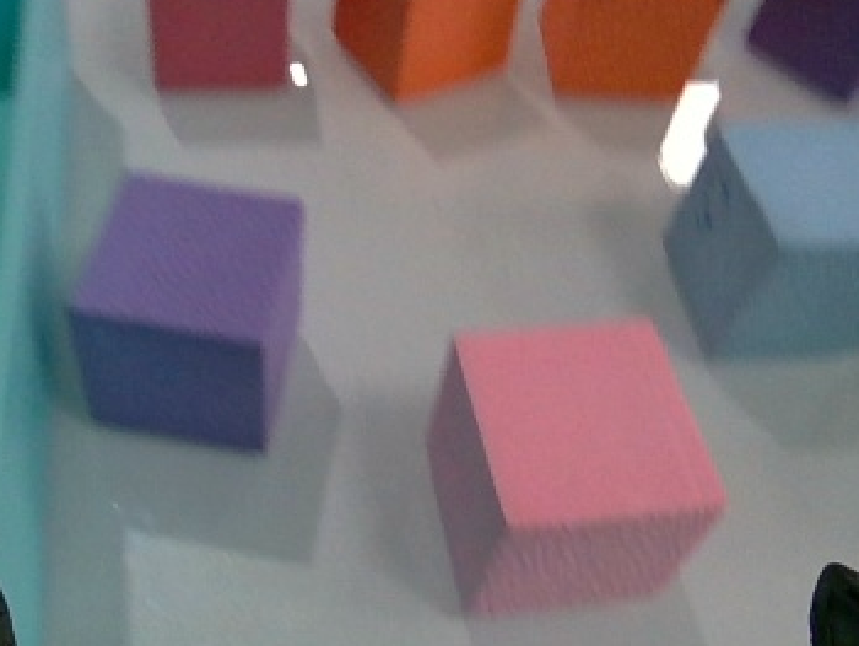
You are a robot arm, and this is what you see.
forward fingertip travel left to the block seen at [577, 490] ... 12.0 centimeters
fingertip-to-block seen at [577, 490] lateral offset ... 6.2 centimeters to the right
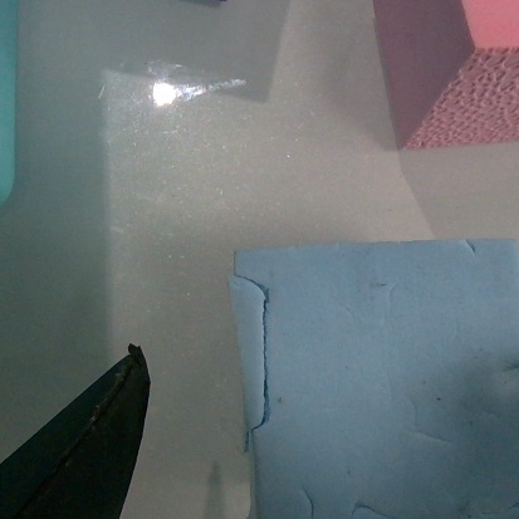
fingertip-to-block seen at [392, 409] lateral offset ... 0.9 centimeters to the right
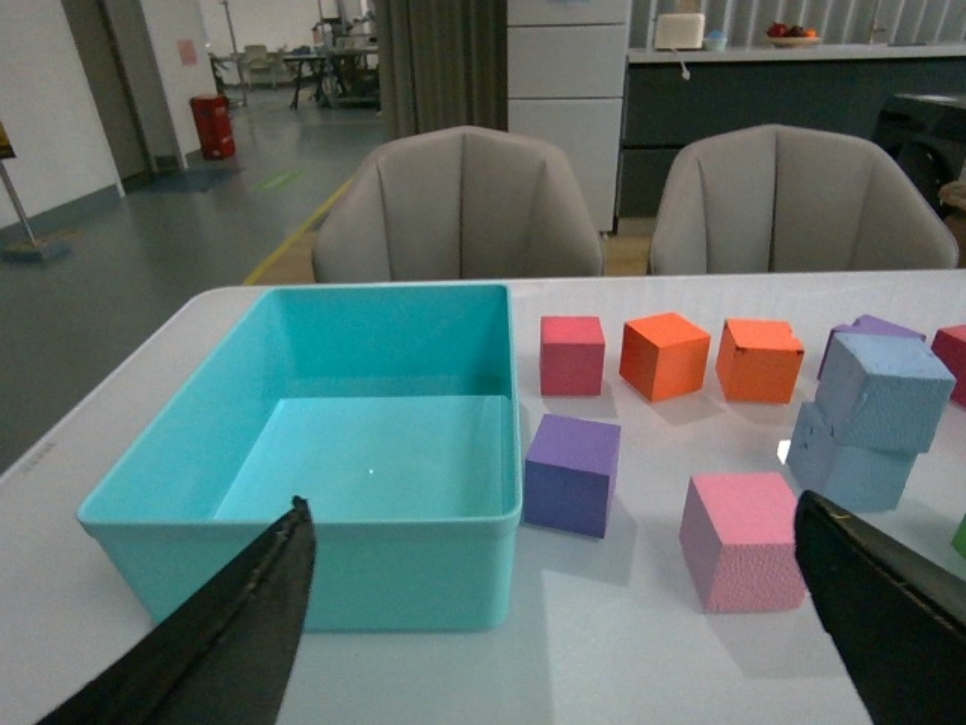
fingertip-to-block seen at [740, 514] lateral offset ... 14.6 centimeters to the right
